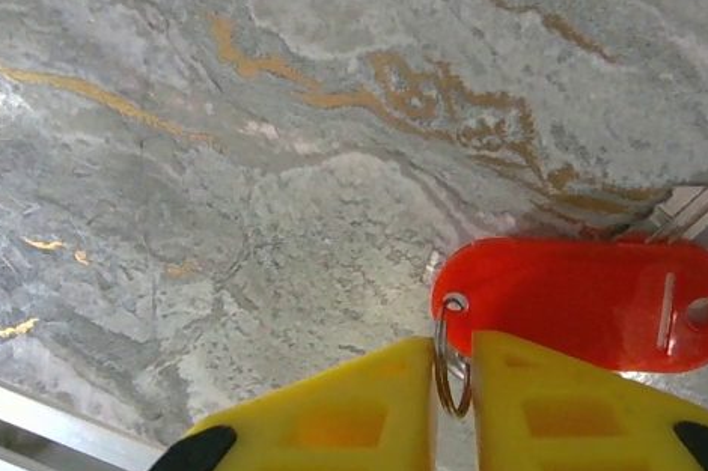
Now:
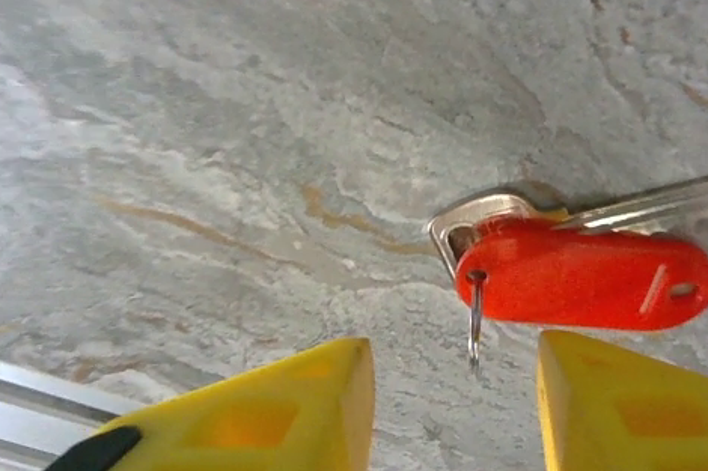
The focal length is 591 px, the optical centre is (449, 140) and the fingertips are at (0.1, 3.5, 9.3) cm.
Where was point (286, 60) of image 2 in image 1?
out of view
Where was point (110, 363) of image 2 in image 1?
out of view
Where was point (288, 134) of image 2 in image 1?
out of view
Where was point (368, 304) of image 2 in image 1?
[294, 196]
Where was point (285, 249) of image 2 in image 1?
[196, 115]
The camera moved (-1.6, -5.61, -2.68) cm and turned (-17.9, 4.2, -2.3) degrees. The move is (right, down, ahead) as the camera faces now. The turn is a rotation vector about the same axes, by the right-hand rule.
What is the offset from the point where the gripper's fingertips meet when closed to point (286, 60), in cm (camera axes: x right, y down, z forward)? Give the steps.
Same point in image 1: out of view, so can't triangulate
Estimated depth ≈ 9.3 cm
Right of the camera = (x − centre x) × depth / focal length = (286 − 449) × 9.3 / 591 = -2.6 cm
Down from the camera = (y − centre y) × depth / focal length = (60 − 140) × 9.3 / 591 = -1.3 cm
Offset = (right, down, depth) − fingertips = (-2.6, -1.3, 9.3) − (0.1, 3.5, 9.3) = (-2.7, -4.8, 0.0) cm
Would the fingertips close on that exact spot? no
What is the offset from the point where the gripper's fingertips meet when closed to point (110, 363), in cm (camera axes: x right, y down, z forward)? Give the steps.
Same point in image 1: out of view, so can't triangulate
Estimated depth ≈ 13.8 cm
Right of the camera = (x − centre x) × depth / focal length = (110 − 449) × 13.8 / 591 = -7.9 cm
Down from the camera = (y − centre y) × depth / focal length = (363 − 140) × 13.8 / 591 = 5.2 cm
Offset = (right, down, depth) − fingertips = (-7.9, 5.2, 13.8) − (0.1, 3.5, 9.3) = (-8.0, 1.7, 4.5) cm
Would the fingertips close on that exact spot? no
